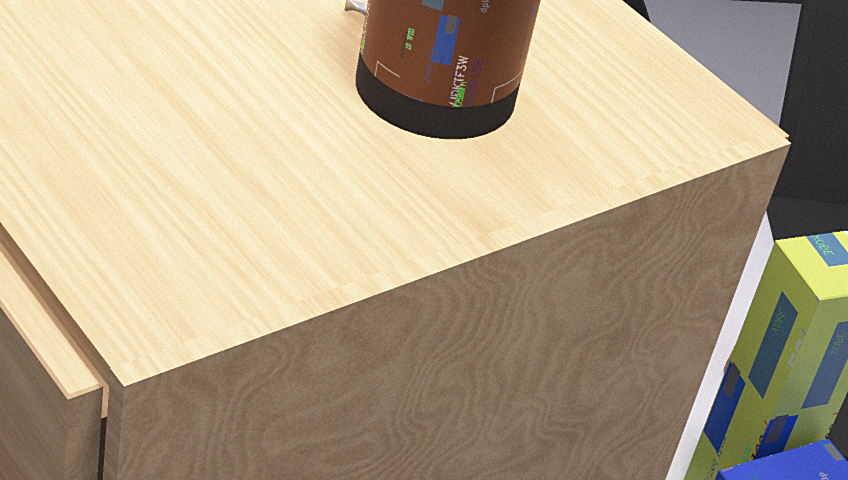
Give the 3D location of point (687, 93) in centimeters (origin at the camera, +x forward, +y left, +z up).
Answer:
(69.3, -10.3, 5.7)

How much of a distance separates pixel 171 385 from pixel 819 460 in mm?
461

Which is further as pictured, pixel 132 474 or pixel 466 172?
pixel 466 172

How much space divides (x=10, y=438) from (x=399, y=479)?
0.15m

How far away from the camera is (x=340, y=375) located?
1.936 ft

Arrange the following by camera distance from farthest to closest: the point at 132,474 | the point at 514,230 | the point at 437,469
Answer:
the point at 437,469 > the point at 514,230 > the point at 132,474

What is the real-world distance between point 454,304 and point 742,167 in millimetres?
135

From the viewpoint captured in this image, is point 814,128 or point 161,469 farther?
point 814,128

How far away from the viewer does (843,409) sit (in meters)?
1.04

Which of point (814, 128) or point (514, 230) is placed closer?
point (514, 230)

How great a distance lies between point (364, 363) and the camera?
0.59 metres

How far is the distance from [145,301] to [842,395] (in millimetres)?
461

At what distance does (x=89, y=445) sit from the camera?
0.55 meters

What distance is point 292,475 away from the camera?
0.61 m

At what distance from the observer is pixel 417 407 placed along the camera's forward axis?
2.075 ft

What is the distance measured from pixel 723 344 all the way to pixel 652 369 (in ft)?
1.21

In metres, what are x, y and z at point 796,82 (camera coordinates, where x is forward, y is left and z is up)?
(1.172, -0.247, 0.104)

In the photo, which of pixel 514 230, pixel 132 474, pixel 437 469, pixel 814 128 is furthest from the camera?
pixel 814 128

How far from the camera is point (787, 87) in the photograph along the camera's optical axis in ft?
3.86

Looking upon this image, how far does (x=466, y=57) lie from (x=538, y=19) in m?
0.10

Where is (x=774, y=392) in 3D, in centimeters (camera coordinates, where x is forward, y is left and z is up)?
(88.3, -17.5, -7.6)

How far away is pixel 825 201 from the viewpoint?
119.3 centimetres

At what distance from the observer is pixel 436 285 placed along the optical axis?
0.59m
